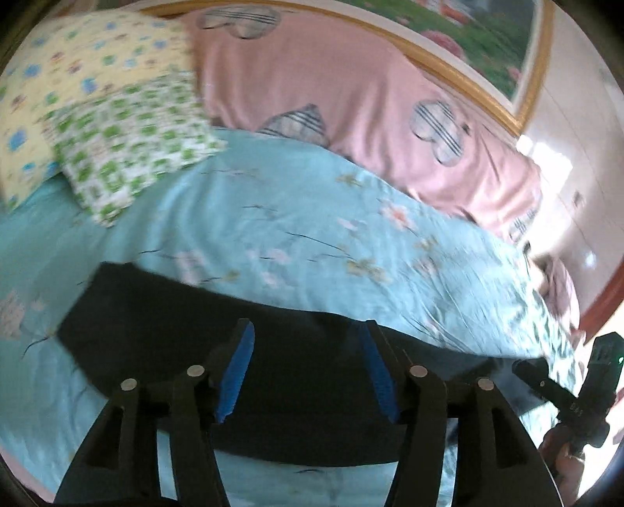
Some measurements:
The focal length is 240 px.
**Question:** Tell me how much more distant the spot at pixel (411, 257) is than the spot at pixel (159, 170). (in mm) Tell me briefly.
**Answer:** It's 83 mm deeper.

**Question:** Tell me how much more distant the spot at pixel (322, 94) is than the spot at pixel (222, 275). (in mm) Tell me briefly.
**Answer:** It's 200 mm deeper.

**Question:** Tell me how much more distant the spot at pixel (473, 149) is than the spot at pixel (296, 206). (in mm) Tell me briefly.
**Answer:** It's 142 mm deeper.

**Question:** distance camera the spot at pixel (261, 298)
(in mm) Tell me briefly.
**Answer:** Roughly 285 mm.

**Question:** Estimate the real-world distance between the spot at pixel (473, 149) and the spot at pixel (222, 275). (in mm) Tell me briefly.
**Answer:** That's roughly 815 mm.

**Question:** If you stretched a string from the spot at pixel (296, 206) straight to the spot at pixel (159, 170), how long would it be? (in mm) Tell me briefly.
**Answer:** 281 mm or so.

